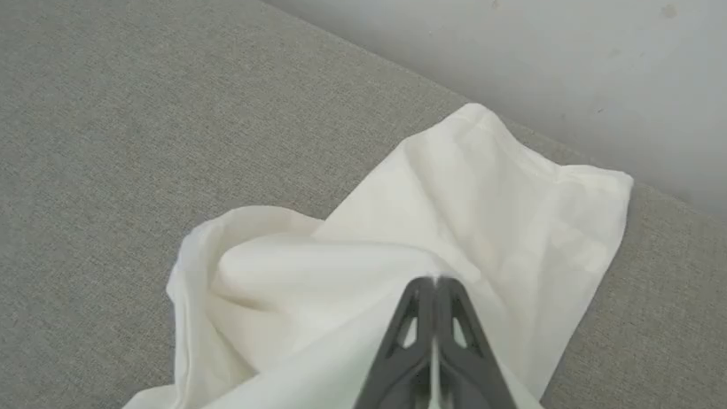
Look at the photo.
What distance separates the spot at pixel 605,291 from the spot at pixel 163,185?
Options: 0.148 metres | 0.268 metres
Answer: 0.268 metres
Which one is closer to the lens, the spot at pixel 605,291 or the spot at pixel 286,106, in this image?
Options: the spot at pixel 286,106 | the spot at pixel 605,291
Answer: the spot at pixel 605,291
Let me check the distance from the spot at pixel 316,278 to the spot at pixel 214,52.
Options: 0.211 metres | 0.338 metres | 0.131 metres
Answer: 0.211 metres
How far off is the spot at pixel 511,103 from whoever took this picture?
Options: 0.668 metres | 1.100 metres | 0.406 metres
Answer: 0.406 metres
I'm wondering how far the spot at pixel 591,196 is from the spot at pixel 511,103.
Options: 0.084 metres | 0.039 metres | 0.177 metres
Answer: 0.177 metres
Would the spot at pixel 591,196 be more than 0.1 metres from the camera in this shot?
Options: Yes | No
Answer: Yes
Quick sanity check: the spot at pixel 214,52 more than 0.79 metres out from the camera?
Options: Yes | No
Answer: No
